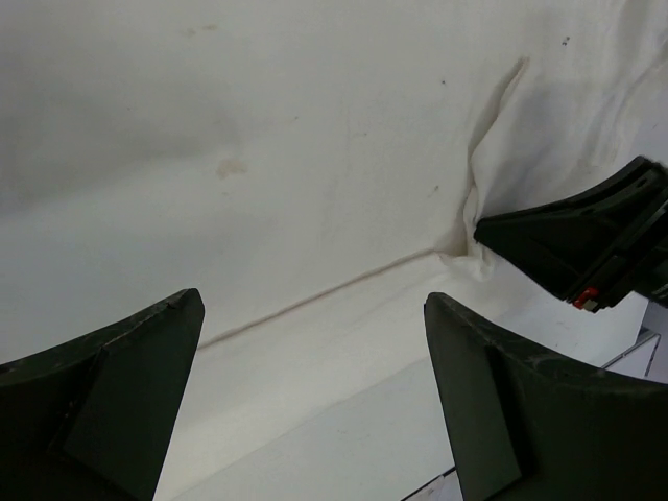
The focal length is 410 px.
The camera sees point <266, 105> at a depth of 22.7cm.
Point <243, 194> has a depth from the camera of 23.9cm.
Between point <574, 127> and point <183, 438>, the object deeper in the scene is point <574, 127>.
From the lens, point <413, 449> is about 43.9cm away.
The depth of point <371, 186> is 28.2cm.
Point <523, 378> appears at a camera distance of 7.5cm.
